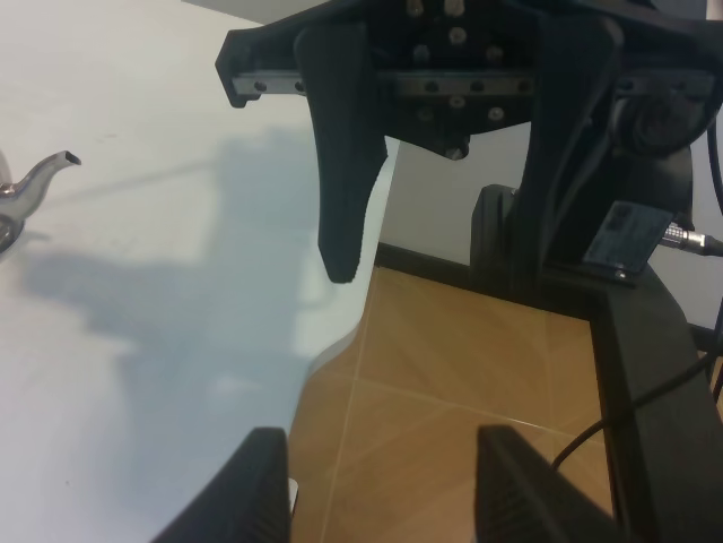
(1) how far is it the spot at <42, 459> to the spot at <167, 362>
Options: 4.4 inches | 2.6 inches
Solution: 2.6 inches
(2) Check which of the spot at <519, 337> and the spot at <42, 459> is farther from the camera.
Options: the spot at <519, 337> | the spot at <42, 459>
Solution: the spot at <519, 337>
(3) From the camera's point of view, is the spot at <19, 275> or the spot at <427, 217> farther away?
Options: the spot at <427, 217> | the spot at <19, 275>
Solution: the spot at <427, 217>
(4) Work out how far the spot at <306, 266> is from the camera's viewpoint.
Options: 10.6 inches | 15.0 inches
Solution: 15.0 inches
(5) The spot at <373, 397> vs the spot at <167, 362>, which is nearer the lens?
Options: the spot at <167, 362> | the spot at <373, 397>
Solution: the spot at <167, 362>
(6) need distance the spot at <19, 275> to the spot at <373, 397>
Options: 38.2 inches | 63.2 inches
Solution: 38.2 inches
